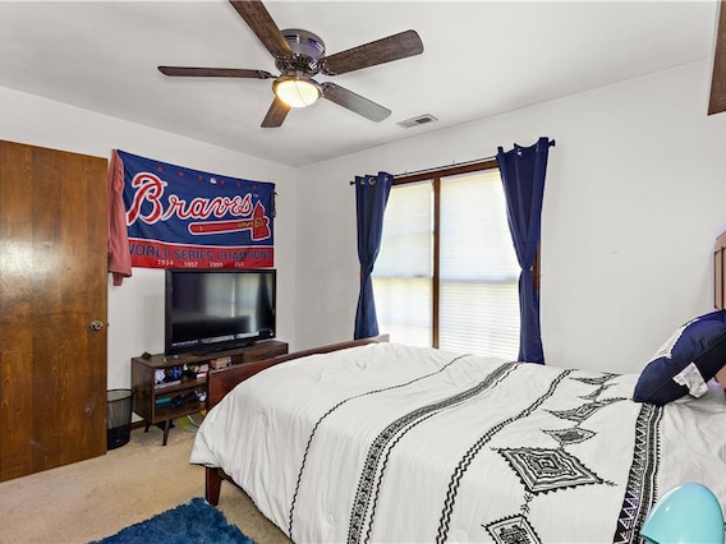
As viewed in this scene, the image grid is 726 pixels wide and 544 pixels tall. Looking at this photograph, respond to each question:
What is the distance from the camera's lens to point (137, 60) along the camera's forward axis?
2.44 m

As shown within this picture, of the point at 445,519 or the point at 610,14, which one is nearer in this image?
the point at 445,519

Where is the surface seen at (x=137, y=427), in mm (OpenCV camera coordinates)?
(-1893, 1301, 3419)

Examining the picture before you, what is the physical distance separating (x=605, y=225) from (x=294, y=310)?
10.7 ft

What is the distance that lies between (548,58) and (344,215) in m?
2.44

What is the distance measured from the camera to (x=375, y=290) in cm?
415

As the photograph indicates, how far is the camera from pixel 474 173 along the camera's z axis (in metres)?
3.45

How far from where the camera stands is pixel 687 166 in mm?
2541

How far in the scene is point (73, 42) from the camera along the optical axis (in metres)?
2.26

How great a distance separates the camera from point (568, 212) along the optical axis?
2985mm

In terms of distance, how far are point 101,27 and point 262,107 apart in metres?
1.16

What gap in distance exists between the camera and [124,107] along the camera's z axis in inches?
123

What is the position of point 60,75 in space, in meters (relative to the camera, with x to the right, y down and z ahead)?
(-1.96, -1.27, 2.63)

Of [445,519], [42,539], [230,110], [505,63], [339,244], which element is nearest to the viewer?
[445,519]

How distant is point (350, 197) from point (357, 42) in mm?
2143

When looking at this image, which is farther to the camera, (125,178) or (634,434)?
(125,178)

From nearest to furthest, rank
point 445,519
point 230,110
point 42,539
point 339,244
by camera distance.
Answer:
1. point 445,519
2. point 42,539
3. point 230,110
4. point 339,244

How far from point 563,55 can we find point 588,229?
1.16 meters

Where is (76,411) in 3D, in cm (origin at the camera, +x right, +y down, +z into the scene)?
(-199, 97, 282)

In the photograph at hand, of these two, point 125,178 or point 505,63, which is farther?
point 125,178

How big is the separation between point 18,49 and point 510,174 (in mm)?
3251

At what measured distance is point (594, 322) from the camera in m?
2.87

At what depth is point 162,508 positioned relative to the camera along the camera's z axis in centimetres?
224
